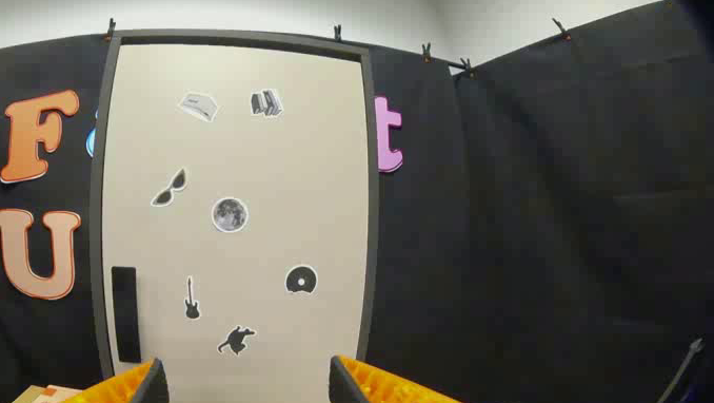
Depth check: is pixel [139, 229] in front of pixel [482, 68] from the camera's point of view?
=> yes
Depth check: is pixel [11, 139] in front of pixel [202, 330] from the camera's point of view?
=> no
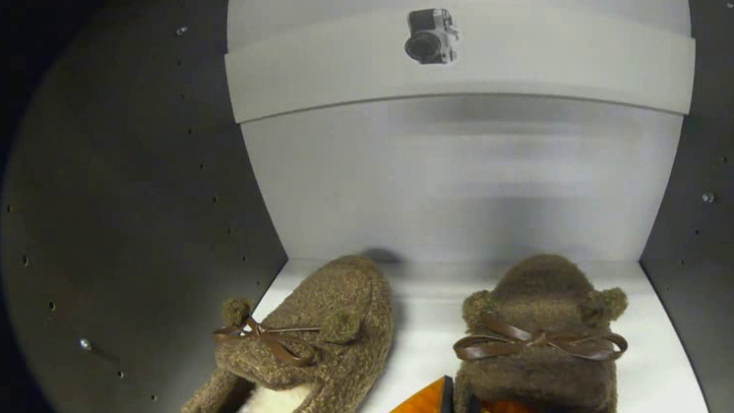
Depth check: is pixel [271, 93] in front of pixel [432, 77] from the camera's point of view?
=> no
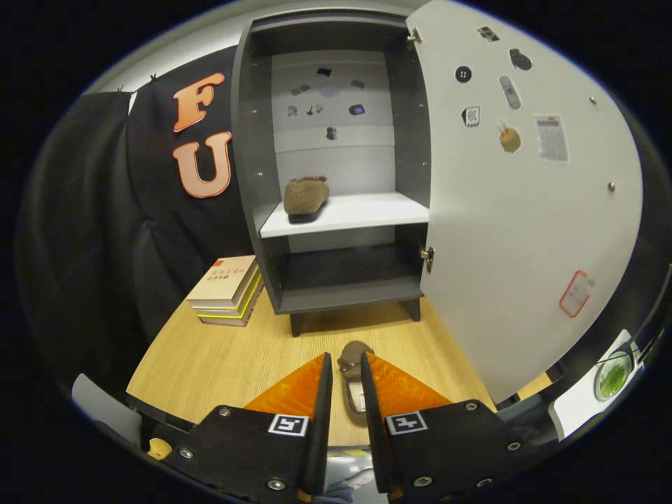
Depth check: is pixel [492, 377] in front of the dark grey shoe cabinet at [253, 174] from the camera's point of view?
=> yes
